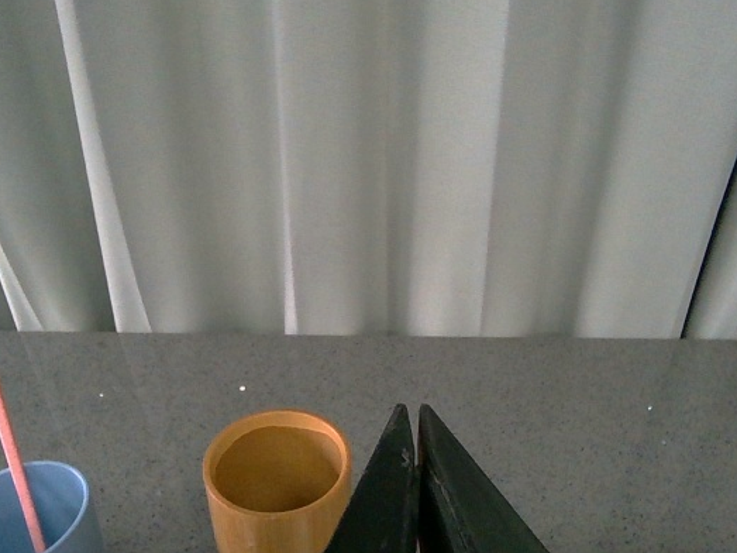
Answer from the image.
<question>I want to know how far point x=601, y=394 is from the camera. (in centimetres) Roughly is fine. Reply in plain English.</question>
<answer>In camera coordinates, point x=601, y=394 has a depth of 55 cm.</answer>
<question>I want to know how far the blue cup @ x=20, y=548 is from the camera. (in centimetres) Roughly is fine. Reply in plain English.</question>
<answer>The camera is separated from the blue cup @ x=20, y=548 by 33 cm.</answer>
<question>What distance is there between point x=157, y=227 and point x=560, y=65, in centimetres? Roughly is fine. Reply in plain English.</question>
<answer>Point x=157, y=227 and point x=560, y=65 sit about 42 cm from each other.</answer>
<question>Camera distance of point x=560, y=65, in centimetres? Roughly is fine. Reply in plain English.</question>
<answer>By my estimate, point x=560, y=65 is 51 cm from the camera.</answer>
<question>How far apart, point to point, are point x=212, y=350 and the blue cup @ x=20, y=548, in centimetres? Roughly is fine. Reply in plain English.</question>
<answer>The Euclidean distance from point x=212, y=350 to the blue cup @ x=20, y=548 measures 29 cm.</answer>
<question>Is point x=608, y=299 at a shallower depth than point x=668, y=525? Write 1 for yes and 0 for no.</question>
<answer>0</answer>
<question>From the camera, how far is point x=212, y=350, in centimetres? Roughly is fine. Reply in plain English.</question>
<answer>The image puts point x=212, y=350 at a depth of 61 cm.</answer>
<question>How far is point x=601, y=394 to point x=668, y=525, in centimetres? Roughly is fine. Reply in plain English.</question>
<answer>The actual distance between point x=601, y=394 and point x=668, y=525 is close to 15 cm.</answer>
